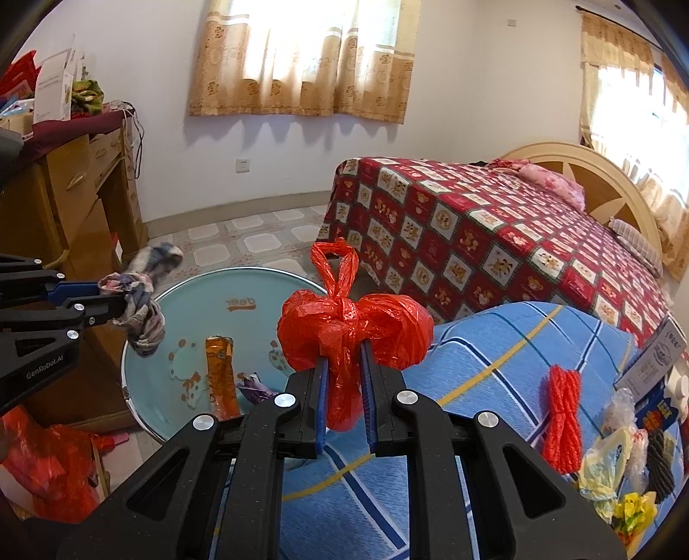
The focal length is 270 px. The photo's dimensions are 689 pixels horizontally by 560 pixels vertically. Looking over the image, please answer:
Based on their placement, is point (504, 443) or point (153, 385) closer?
point (504, 443)

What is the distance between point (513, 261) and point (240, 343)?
0.590 m

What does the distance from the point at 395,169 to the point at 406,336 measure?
2.631ft

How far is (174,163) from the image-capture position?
119.6 cm

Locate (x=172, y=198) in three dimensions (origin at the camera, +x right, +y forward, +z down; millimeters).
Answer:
(-1012, 1319, -506)

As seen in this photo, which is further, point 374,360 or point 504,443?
point 374,360

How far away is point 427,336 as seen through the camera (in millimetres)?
124

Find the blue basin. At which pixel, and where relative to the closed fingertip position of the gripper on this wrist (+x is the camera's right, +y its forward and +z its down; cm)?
(187, 316), offset (-18.1, 14.5, 0.3)

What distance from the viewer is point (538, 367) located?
0.688ft

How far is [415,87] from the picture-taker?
5.595ft

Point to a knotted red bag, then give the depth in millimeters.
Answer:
(353, 331), 113 millimeters

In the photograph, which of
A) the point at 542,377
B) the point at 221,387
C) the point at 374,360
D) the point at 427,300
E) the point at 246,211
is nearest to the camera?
the point at 374,360

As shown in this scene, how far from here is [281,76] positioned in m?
1.156

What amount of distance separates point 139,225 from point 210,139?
62.8cm

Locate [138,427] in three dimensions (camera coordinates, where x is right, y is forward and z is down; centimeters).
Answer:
(-62.9, 55.3, 45.2)

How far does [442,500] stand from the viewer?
3.8 cm

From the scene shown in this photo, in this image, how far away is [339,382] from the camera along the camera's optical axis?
10.8 centimetres

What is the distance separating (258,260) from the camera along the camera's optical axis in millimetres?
1318

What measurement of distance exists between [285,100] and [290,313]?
1.598 metres
